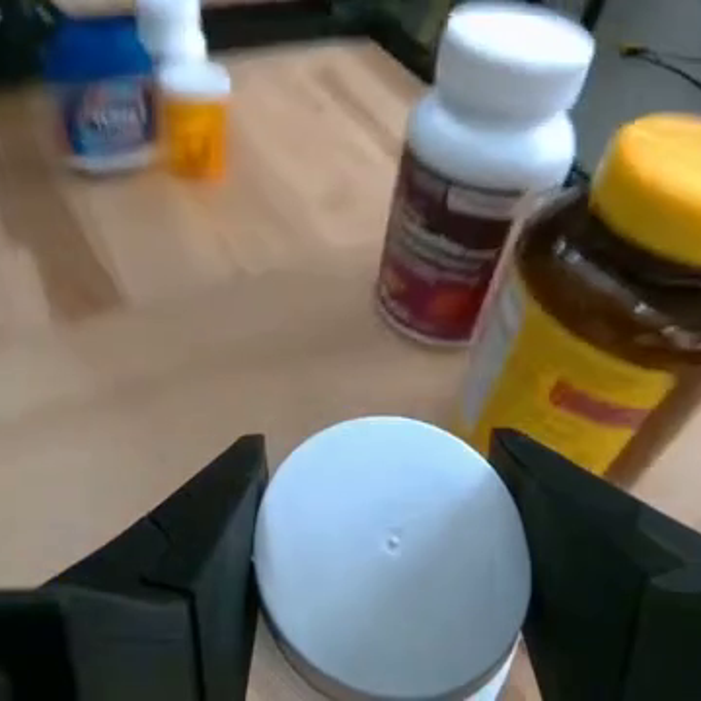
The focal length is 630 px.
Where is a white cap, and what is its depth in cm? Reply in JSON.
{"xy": [513, 49], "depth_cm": 20.3}
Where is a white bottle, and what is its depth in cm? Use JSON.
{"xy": [491, 135], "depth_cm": 21.4}
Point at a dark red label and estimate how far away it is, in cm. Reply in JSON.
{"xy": [448, 226], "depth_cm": 23.6}
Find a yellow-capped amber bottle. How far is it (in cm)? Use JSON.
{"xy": [629, 314], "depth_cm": 16.4}
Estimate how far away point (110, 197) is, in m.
0.41
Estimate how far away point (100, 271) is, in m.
0.36
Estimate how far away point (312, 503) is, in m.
0.09
